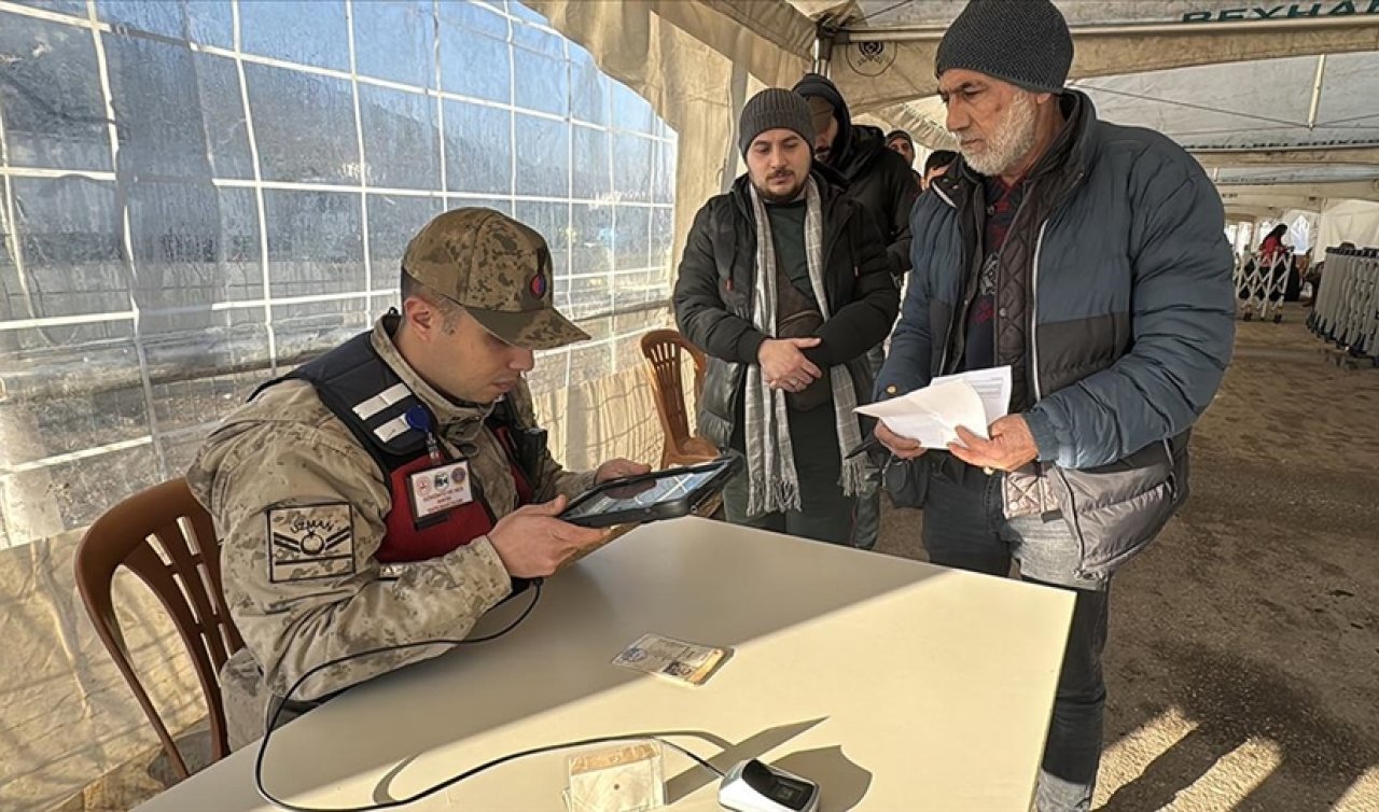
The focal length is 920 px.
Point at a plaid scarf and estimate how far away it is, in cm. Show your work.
Position in the image: (772, 402)
Endpoints: (792, 509), (806, 183)
Apparent size = sqrt((806 - 792)^2 + (509 - 183)^2) = 326 px
Real size ≈ 72.2 cm
Depth = focal length * real size / apparent size = 920 * 72.2 / 326 = 203.8 cm
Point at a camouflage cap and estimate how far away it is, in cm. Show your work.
Position in the image: (492, 275)
Endpoints: (427, 224), (577, 340)
Apparent size = sqrt((577 - 427)^2 + (340 - 224)^2) = 190 px
Real size ≈ 24.9 cm
Depth = focal length * real size / apparent size = 920 * 24.9 / 190 = 120.6 cm
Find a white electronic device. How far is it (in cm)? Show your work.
Position in the image: (767, 791)
Endpoints: (719, 785), (818, 796)
Apparent size = sqrt((818 - 719)^2 + (796 - 785)^2) = 100 px
Real size ≈ 9.3 cm
Depth = focal length * real size / apparent size = 920 * 9.3 / 100 = 85.6 cm
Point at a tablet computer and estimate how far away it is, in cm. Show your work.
Position in the image: (651, 495)
Endpoints: (560, 517), (741, 465)
Apparent size = sqrt((741 - 560)^2 + (517 - 465)^2) = 188 px
Real size ≈ 23.1 cm
Depth = focal length * real size / apparent size = 920 * 23.1 / 188 = 113.0 cm
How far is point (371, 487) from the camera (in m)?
1.091
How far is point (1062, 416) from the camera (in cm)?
136.1
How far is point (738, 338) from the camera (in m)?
1.975
